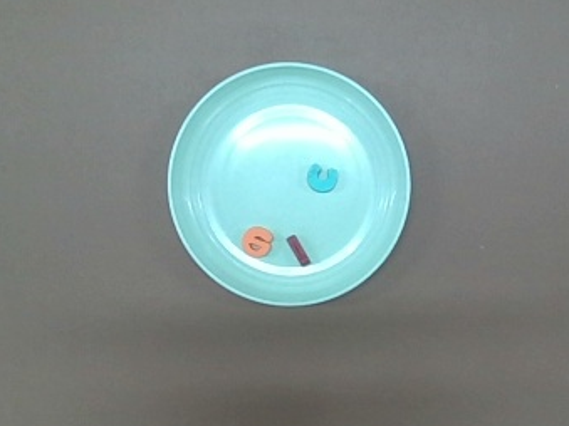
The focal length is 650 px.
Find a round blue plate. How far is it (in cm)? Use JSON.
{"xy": [281, 119], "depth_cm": 54.0}
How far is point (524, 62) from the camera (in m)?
0.541
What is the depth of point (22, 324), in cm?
56.9
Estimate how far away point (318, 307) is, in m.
0.568
